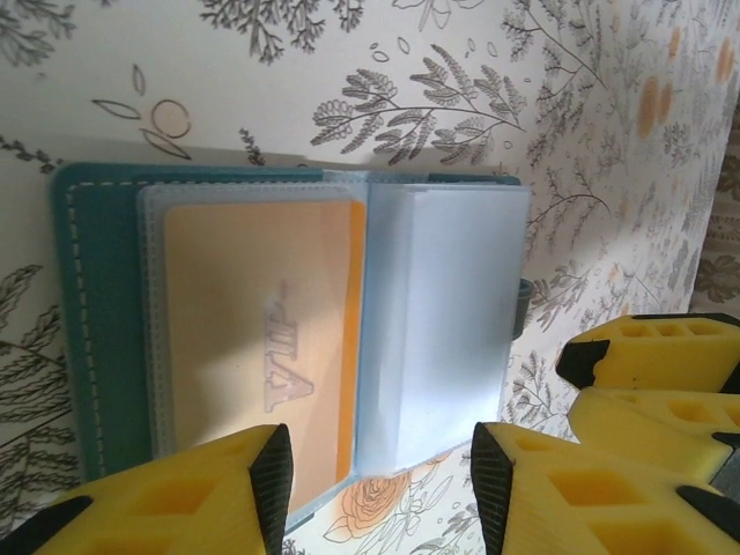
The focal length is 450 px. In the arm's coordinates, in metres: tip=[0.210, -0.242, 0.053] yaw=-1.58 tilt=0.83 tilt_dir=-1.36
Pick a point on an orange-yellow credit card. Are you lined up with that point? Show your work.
Orange-yellow credit card: pixel (260, 335)
Spot straight below the gripper: (292, 391)
Error right in the picture ≈ -0.007 m
Error up in the picture ≈ 0.019 m
Picture right, in the arm's axes = (cos(yaw), sin(yaw)) = (cos(-1.58), sin(-1.58)) = (-0.009, -1.000)
Picture up, in the arm's axes = (-sin(yaw), cos(yaw)) = (1.000, -0.009)
Move = error right · picture right + error up · picture up = -0.007 · (-0.009, -1.000) + 0.019 · (1.000, -0.009) = (0.019, 0.007) m
Target = tip + move = (0.210, -0.242) + (0.019, 0.007) = (0.229, -0.235) m
Length of the move = √(0.019² + 0.007²) = 0.02025 m
Lined up (within 0.02 m)? 0.02025 ≥ 0.02, so no
